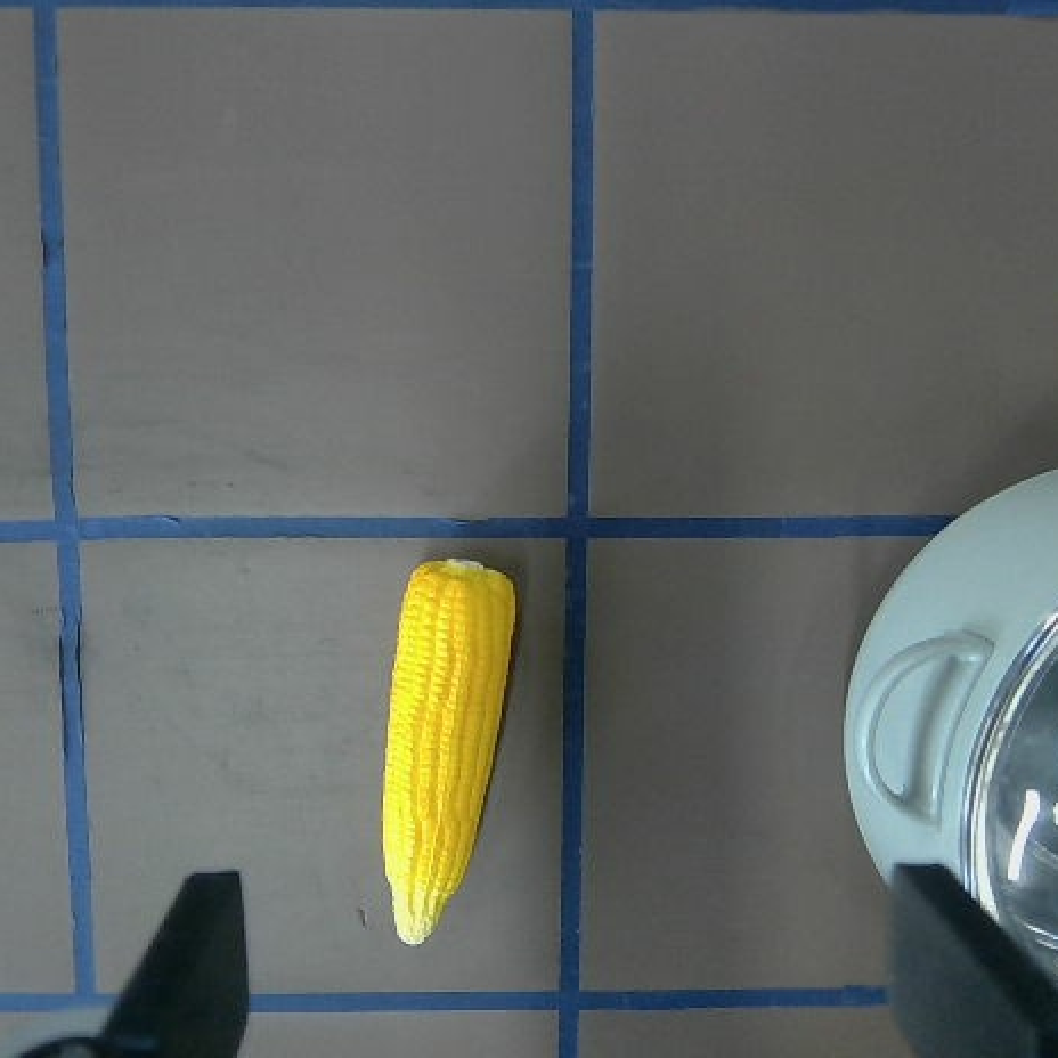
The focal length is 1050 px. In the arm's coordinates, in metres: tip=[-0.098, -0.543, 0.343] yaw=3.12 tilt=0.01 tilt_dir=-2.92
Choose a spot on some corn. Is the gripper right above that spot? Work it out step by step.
Corn: pixel (457, 619)
Spot straight below the gripper: (497, 559)
Gap right in the image: about -0.019 m
Gap up in the image: about -0.019 m
Image right, in the arm's axes = (cos(yaw), sin(yaw)) = (cos(3.12), sin(3.12)) = (-1.000, 0.022)
Image up, in the arm's axes = (-sin(yaw), cos(yaw)) = (-0.022, -1.000)
Move = gap right * image right + gap up * image up = -0.019 * (-1.000, 0.022) + (-0.019) * (-0.022, -1.000) = (0.019, 0.019) m
Goal = tip + move = (-0.098, -0.543) + (0.019, 0.019) = (-0.079, -0.524) m
Distance to move = sqrt(0.019^2 + 0.019^2) = 0.027 m
Lined up (within 0.02 m)? 0.027 >= 0.02, so no
